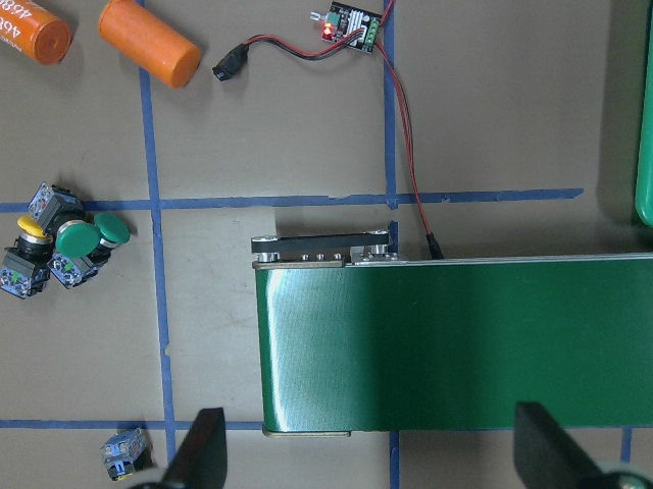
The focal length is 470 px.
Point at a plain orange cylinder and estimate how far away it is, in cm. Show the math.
Position in the image: (141, 36)
Edges: (134, 61), (162, 22)
Size in pixels = sqrt((162 - 134)**2 + (61 - 22)**2) = 48 px
Actual size ~ 4.5 cm
Depth = focal length * actual size / size in pixels = 470 * 4.5 / 48 = 44.1 cm
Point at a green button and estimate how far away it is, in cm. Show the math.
Position in the image: (114, 229)
Edges: (98, 214), (126, 242)
Size in pixels = sqrt((126 - 98)**2 + (242 - 214)**2) = 40 px
Actual size ~ 3.8 cm
Depth = focal length * actual size / size in pixels = 470 * 3.8 / 40 = 44.6 cm
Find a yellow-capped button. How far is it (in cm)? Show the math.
Position in the image: (28, 224)
Edges: (21, 217), (42, 238)
Size in pixels = sqrt((42 - 21)**2 + (238 - 217)**2) = 30 px
Actual size ~ 2.9 cm
Depth = focal length * actual size / size in pixels = 470 * 2.9 / 30 = 45.4 cm
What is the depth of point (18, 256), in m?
0.46
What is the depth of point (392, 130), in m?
0.46
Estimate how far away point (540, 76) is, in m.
0.45
